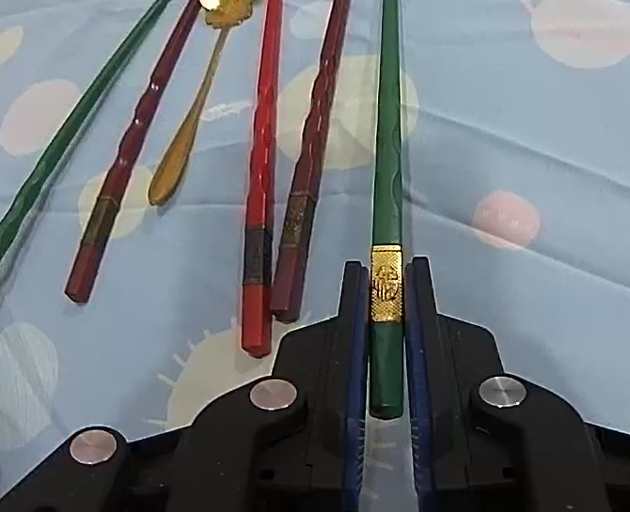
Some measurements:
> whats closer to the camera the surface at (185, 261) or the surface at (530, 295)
the surface at (530, 295)
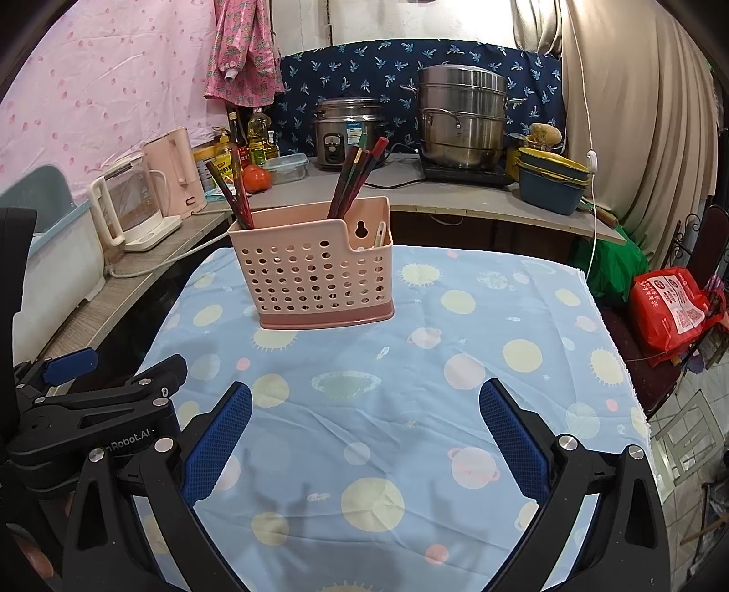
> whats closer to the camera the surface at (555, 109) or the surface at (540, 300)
the surface at (540, 300)
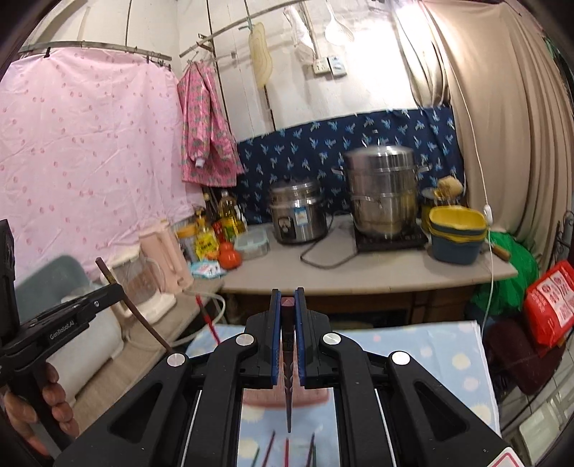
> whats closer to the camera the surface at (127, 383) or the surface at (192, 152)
the surface at (127, 383)
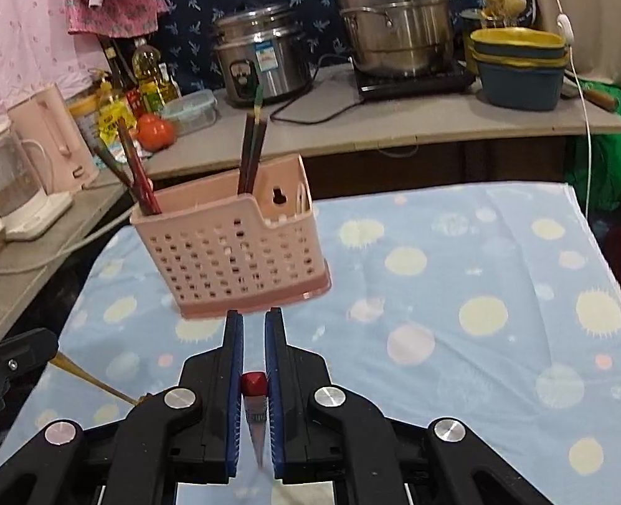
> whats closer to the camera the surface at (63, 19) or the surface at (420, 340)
the surface at (420, 340)
